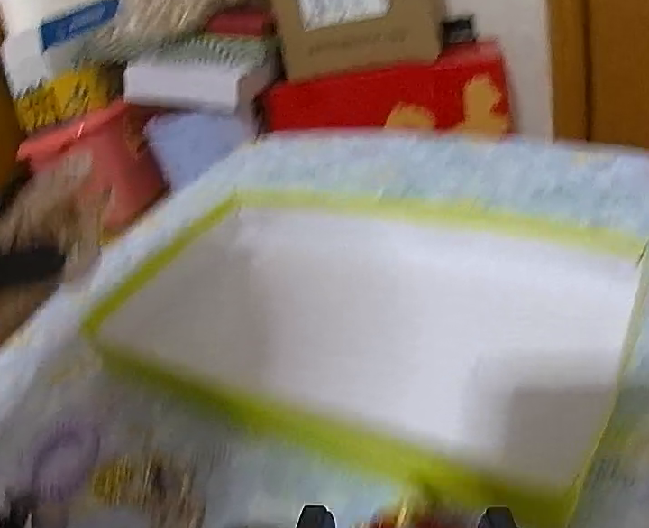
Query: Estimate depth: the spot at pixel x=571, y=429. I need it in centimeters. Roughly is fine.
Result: 20 cm.
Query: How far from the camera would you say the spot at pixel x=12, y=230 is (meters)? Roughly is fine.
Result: 0.21 m.
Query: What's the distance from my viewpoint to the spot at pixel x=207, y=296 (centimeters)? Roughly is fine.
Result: 35 cm.
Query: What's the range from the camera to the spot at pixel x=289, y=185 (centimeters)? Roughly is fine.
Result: 47 cm.
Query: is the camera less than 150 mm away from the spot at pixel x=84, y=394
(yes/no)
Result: No.
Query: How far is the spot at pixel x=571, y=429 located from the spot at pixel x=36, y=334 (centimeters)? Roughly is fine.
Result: 37 cm.
